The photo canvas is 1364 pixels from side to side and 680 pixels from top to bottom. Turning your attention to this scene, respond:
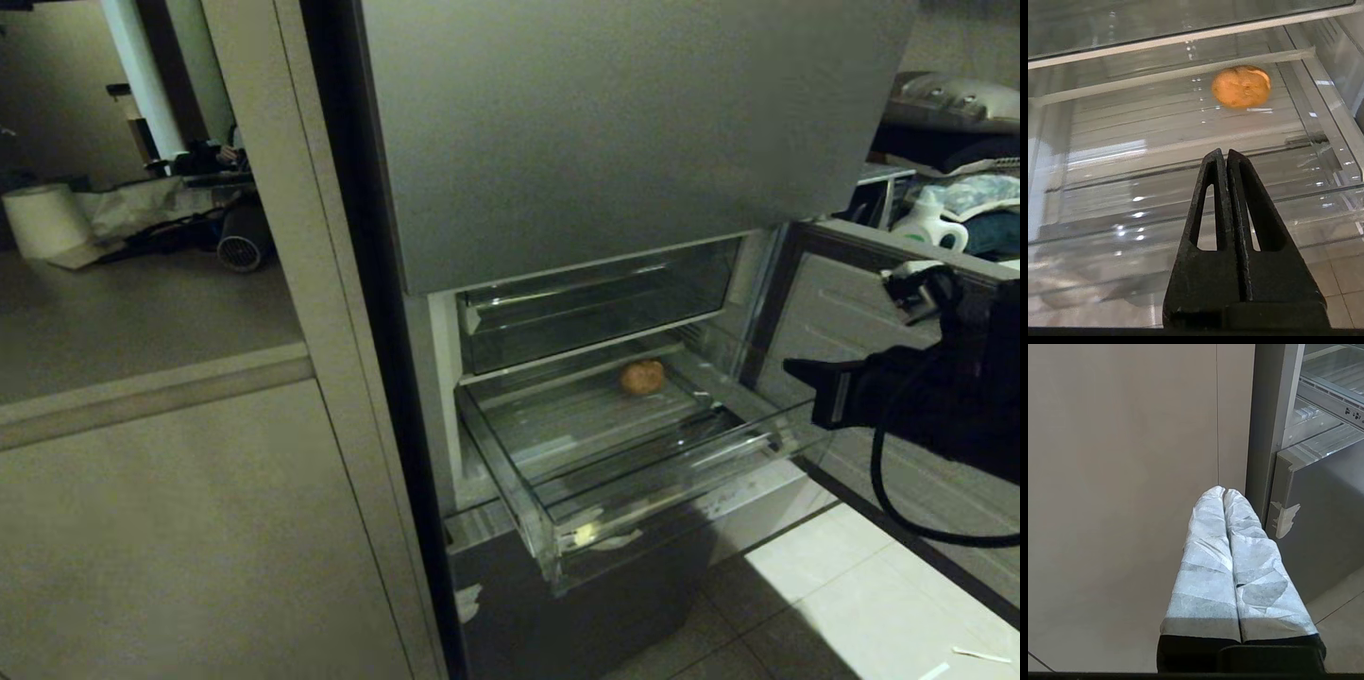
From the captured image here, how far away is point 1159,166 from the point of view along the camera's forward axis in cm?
46.8

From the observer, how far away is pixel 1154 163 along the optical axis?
0.471m

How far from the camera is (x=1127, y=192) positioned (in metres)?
0.458

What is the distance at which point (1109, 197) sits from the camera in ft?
1.502

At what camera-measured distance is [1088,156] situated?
490 millimetres
